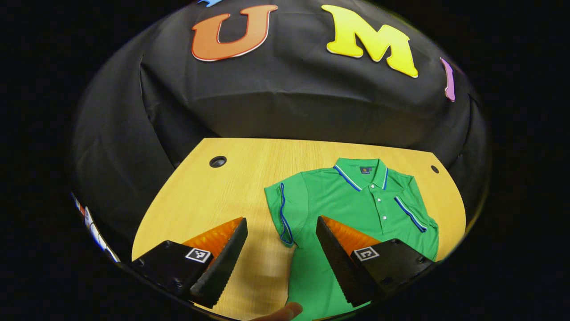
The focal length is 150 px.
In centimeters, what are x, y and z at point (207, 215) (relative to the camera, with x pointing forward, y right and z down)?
(24.0, -15.2, 11.5)

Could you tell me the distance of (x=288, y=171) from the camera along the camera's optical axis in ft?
1.146

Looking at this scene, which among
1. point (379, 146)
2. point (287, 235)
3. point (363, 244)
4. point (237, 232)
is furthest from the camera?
point (379, 146)

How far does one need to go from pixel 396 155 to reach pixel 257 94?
523mm

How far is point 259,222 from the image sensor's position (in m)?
0.233

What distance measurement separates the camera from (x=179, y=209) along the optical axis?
238mm

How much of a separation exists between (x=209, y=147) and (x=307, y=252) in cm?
45.0

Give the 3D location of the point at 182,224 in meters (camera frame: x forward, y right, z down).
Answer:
(0.211, -0.206, 0.137)

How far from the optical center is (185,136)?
483mm

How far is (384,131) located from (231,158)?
0.522 metres

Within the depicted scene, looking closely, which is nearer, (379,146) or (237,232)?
(237,232)

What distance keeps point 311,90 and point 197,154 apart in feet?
1.378

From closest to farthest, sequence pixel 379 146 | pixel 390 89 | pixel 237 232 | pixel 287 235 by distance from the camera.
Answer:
pixel 237 232, pixel 287 235, pixel 390 89, pixel 379 146

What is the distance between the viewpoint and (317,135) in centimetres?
44.9

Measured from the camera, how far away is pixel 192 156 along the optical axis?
402mm

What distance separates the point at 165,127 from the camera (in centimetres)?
43.1

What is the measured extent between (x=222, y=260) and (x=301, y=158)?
34.8 centimetres

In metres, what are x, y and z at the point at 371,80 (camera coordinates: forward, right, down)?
(0.289, 0.259, -0.283)

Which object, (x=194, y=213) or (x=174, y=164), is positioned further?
(x=174, y=164)

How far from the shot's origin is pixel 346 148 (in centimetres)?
43.0

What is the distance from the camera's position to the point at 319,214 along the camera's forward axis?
245 mm

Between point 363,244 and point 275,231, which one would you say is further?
point 275,231

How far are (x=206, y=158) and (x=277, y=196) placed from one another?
26.7 cm
